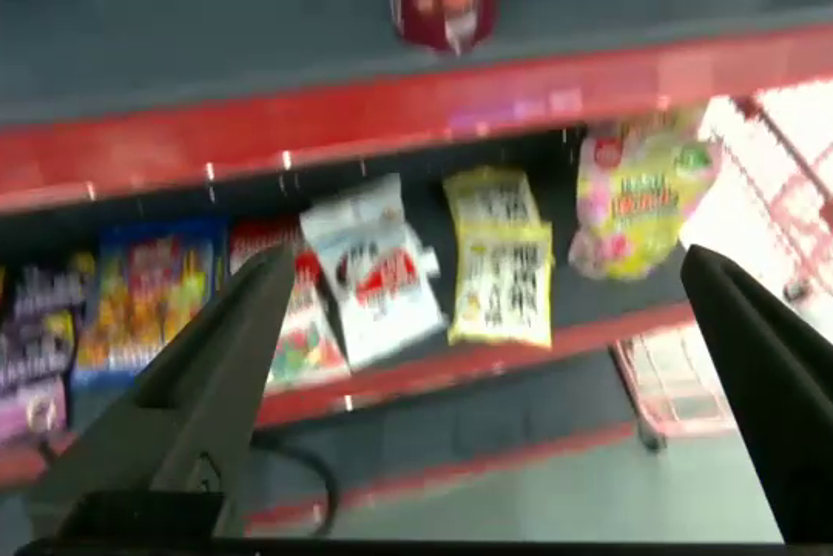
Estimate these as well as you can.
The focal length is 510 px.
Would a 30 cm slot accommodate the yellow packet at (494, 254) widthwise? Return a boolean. True
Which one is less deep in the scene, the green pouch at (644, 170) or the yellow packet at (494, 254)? The green pouch.
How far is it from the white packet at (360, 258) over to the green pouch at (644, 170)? About 36.9 cm.
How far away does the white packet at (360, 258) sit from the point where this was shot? About 67.0 cm.
